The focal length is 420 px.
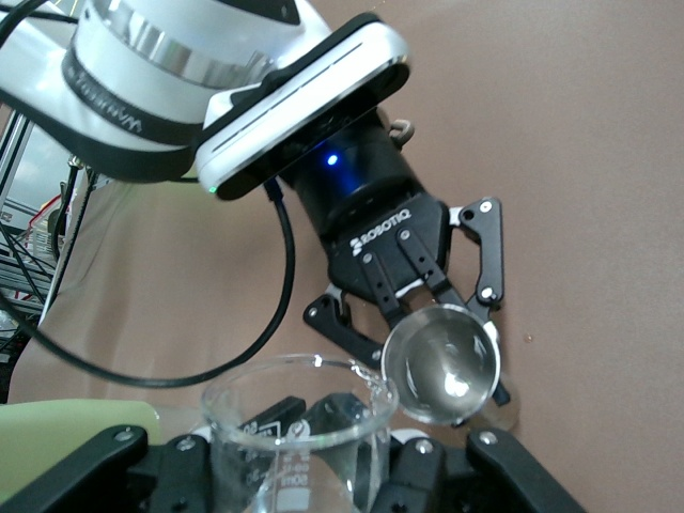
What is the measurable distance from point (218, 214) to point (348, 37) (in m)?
0.409

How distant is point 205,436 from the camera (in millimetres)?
113

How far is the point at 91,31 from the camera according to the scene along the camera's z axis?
21.2 centimetres

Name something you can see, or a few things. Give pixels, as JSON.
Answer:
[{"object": "clear glass beaker", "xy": [304, 428]}]

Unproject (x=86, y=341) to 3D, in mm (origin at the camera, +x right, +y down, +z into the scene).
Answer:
(-369, 119, 585)

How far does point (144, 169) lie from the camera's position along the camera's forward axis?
25.8 centimetres

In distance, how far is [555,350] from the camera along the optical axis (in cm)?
28.3

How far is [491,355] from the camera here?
0.137m

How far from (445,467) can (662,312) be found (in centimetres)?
23.9

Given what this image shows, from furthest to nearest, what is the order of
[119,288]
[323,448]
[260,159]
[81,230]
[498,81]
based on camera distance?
[81,230] > [119,288] > [498,81] > [260,159] > [323,448]

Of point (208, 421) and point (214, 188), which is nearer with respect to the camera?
point (208, 421)

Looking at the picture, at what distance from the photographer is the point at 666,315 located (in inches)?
10.16

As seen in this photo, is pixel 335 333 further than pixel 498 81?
No

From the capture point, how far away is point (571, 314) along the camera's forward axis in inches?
11.24

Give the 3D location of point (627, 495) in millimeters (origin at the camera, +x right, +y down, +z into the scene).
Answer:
(164, 138, 238)

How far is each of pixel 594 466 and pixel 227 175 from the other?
270 mm

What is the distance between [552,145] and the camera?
13.20 inches

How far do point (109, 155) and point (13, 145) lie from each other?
134.7 centimetres
